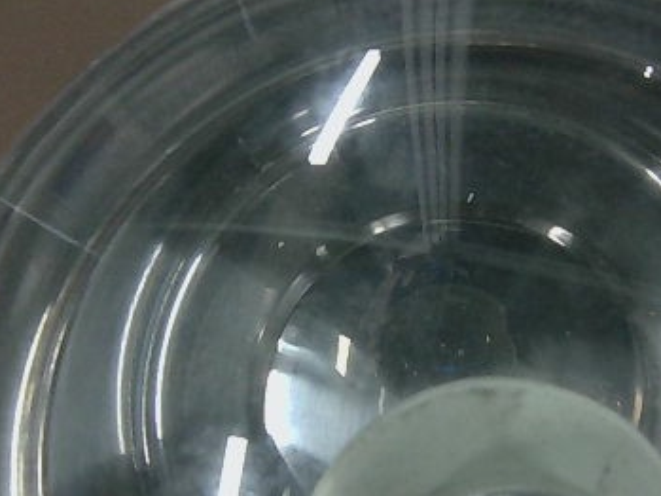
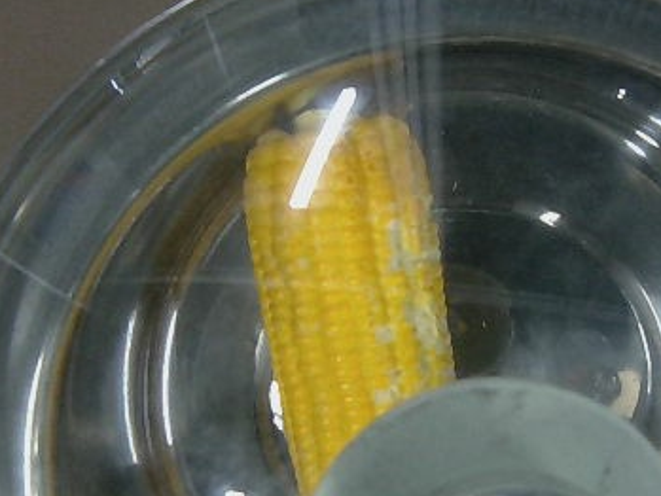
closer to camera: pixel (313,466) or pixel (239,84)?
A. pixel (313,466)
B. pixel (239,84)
B

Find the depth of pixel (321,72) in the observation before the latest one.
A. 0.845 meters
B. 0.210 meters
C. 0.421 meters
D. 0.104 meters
B

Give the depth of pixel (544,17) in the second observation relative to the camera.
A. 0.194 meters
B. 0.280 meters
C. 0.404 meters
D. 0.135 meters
A

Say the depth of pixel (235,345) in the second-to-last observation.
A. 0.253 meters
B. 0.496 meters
A

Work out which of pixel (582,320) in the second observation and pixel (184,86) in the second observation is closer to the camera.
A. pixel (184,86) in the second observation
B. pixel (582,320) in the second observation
A

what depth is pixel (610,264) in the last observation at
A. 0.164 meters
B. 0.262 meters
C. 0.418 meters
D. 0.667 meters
B

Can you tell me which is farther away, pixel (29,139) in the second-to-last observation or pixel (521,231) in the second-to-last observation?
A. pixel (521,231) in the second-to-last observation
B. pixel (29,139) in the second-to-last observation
A

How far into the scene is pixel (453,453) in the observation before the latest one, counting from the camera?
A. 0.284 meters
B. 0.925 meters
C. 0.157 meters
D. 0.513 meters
C

